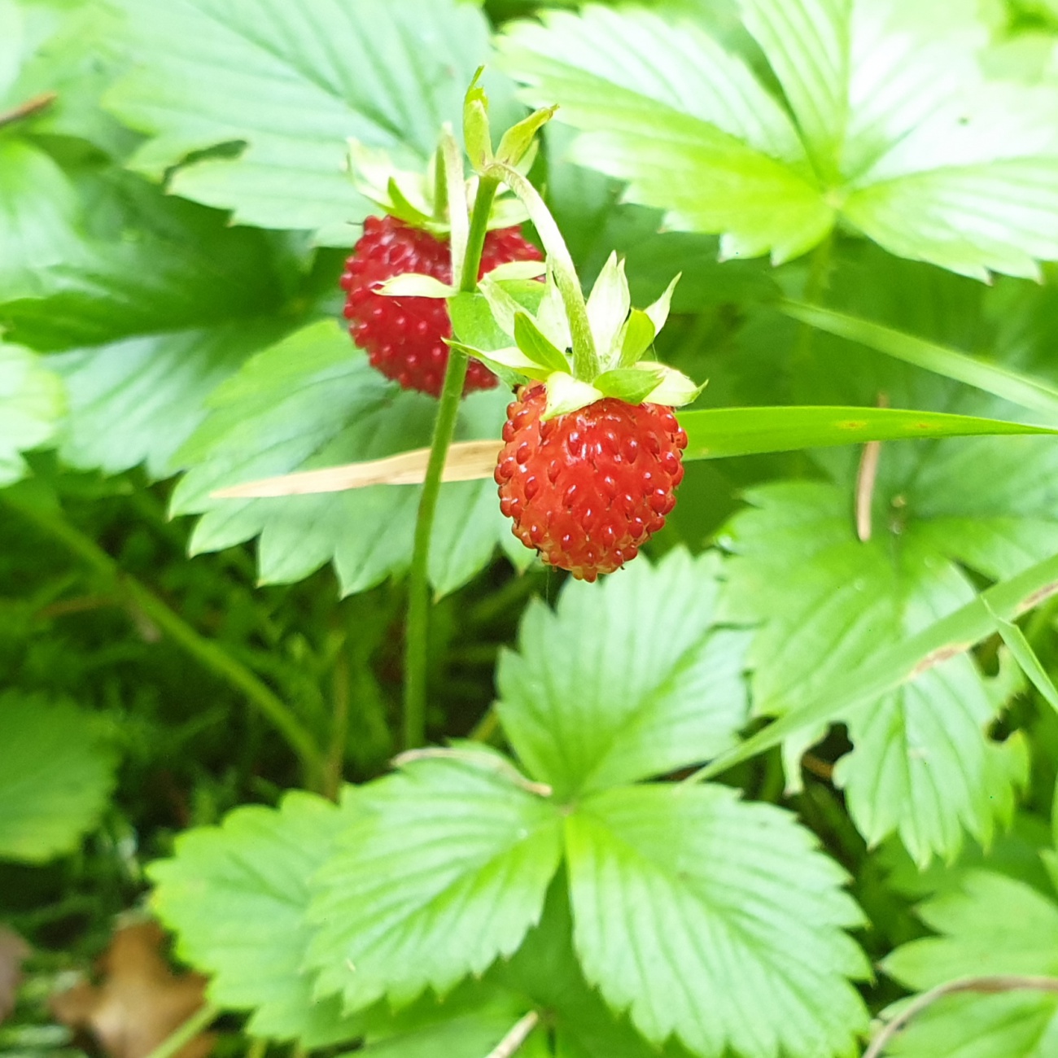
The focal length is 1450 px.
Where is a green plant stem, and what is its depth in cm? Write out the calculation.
Location: (434, 491)
Endpoints: (404, 745), (485, 178)
Apparent size = √((485 − 404)² + (745 − 178)²) = 573 px
Actual size ≈ 4.1 cm
Distance = focal length × actual size ÷ apparent size = 1450 × 4.1 ÷ 573 = 10.4 cm
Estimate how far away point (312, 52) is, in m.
0.12
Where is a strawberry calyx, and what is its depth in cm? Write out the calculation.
Location: (550, 341)
Endpoints: (451, 311), (702, 387)
Apparent size = √((702 − 451)² + (387 − 311)²) = 262 px
Actual size ≈ 1.5 cm
Distance = focal length × actual size ÷ apparent size = 1450 × 1.5 ÷ 262 = 8.3 cm
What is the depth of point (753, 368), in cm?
13.7
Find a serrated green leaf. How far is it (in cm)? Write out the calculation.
Location: (875, 613)
Endpoints: (850, 492), (945, 854)
Apparent size = √((945 − 850)² + (854 − 492)²) = 374 px
Actual size ≈ 2.9 cm
Distance = focal length × actual size ÷ apparent size = 1450 × 2.9 ÷ 374 = 11.2 cm
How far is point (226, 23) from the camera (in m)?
0.12
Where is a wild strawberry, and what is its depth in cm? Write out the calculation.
Location: (413, 317)
Endpoints: (395, 379), (430, 233)
Apparent size = √((430 − 395)² + (379 − 233)²) = 150 px
Actual size ≈ 1.1 cm
Distance = focal length × actual size ÷ apparent size = 1450 × 1.1 ÷ 150 = 10.6 cm
